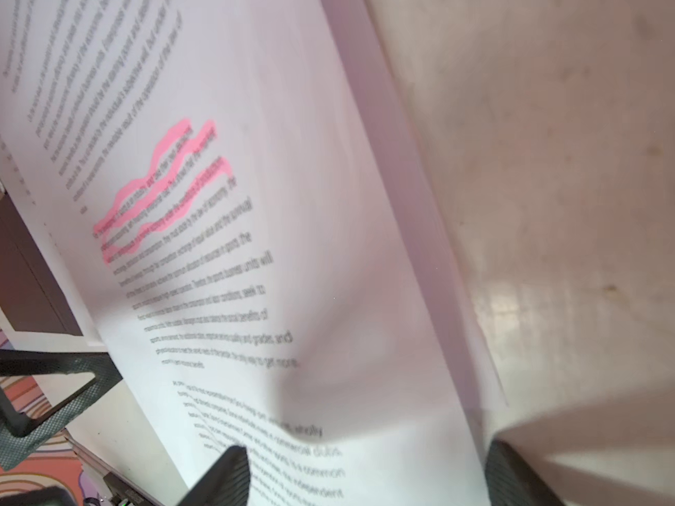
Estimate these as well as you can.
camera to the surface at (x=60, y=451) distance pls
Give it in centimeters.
The depth of the surface at (x=60, y=451) is 63.6 centimeters.
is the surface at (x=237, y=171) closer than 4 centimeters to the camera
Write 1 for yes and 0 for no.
0
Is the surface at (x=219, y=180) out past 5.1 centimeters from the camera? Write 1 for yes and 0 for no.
1
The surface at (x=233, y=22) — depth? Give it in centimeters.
The picture puts the surface at (x=233, y=22) at a depth of 8.2 centimeters.
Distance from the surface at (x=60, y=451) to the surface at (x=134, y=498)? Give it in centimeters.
The distance from the surface at (x=134, y=498) to the surface at (x=60, y=451) is 30.7 centimeters.
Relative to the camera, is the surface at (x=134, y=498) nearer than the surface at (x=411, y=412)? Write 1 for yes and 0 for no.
0
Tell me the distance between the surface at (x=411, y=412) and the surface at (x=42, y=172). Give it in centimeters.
The distance of the surface at (x=411, y=412) from the surface at (x=42, y=172) is about 21.0 centimeters.
